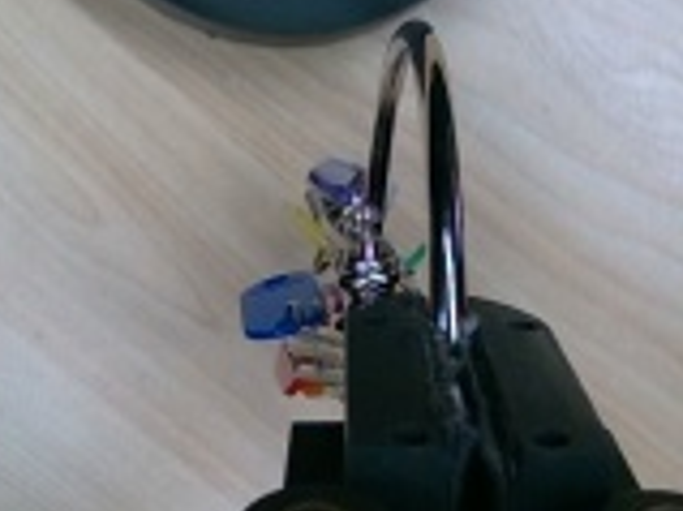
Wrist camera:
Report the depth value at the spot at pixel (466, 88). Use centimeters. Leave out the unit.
30.8

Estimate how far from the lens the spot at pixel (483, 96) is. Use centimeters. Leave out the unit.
30.8

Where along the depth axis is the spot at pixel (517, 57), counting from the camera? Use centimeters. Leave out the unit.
30.9

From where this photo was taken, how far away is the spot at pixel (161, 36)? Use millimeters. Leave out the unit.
296

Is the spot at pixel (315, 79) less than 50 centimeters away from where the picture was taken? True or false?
true

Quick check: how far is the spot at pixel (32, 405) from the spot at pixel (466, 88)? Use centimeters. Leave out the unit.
17.4

